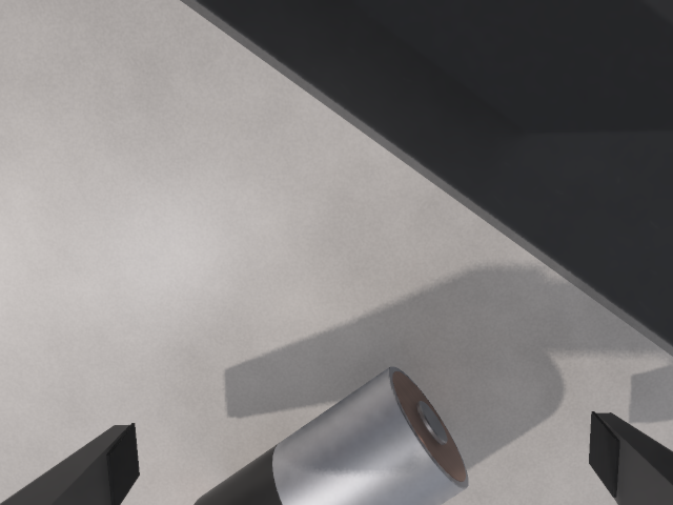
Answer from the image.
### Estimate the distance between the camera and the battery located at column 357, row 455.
Close to 133 mm.

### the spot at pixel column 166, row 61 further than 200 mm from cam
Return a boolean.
False

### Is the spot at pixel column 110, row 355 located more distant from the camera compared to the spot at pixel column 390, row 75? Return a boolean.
False

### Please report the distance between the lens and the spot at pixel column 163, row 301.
162 mm.

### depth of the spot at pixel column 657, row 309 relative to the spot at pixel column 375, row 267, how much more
Looks like 708 mm.

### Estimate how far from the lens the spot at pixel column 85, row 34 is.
Close to 151 mm.

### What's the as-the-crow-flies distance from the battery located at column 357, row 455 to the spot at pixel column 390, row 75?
Close to 765 mm.

